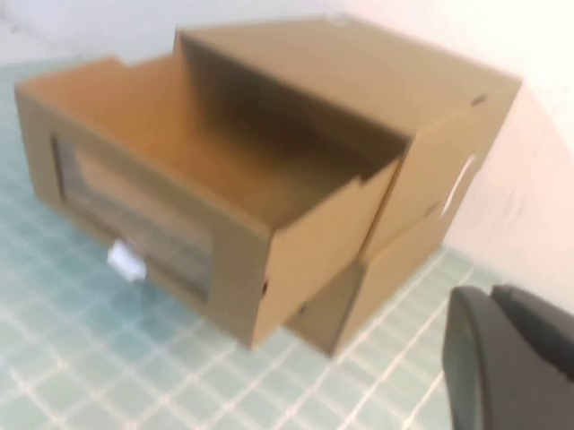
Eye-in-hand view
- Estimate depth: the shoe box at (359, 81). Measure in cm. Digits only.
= 54.9
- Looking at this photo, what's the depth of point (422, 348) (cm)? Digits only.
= 65.0
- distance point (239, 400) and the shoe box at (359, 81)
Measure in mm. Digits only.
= 339
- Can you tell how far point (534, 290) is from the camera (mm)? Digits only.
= 788
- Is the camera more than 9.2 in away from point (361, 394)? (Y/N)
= Y
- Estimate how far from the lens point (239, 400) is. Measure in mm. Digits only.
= 528
